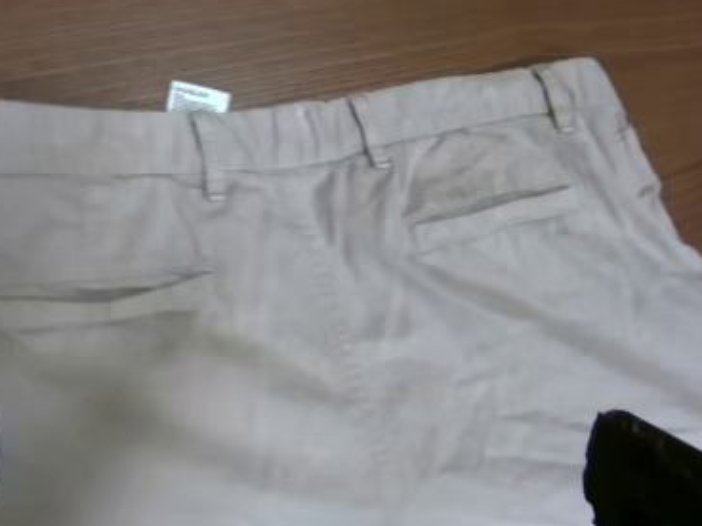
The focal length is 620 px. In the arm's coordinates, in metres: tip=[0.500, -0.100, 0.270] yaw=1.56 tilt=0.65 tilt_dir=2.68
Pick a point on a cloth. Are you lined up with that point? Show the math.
Cloth: pixel (304, 309)
Where the gripper would land, going straight down: (143, 326)
Error right in the picture ≈ 0.094 m
Error up in the picture ≈ 0.009 m
Picture right, in the arm's axes = (cos(yaw), sin(yaw)) = (cos(1.56), sin(1.56)) = (0.011, 1.000)
Picture up, in the arm's axes = (-sin(yaw), cos(yaw)) = (-1.000, 0.011)
Move = error right × picture right + error up × picture up = 0.094 × (0.011, 1.000) + 0.009 × (-1.000, 0.011) = (-0.008, 0.094) m
Goal = tip + move = (0.500, -0.100) + (-0.008, 0.094) = (0.492, -0.006) m
Distance to move = √((-0.008)² + 0.094²) = 0.094 m
Lined up (within 0.02 m)? 0.094 ≥ 0.02, so no
